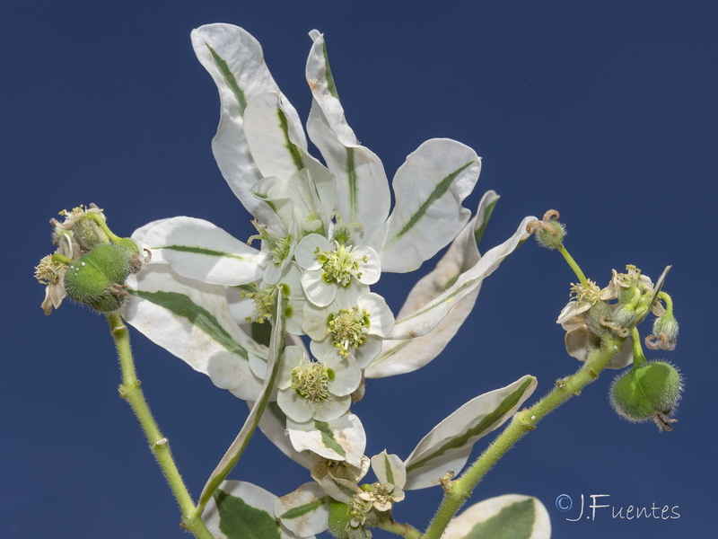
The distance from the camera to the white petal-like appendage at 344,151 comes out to 0.137 m.
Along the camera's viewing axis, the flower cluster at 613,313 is 0.131 m out.
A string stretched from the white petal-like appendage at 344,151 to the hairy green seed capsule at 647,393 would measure 0.040 m.
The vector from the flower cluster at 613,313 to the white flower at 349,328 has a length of 0.027 m.
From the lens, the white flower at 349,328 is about 0.134 m away.
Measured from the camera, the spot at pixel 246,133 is 0.137 m away.
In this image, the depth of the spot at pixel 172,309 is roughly 0.136 m.
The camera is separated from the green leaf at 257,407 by 0.126 m.
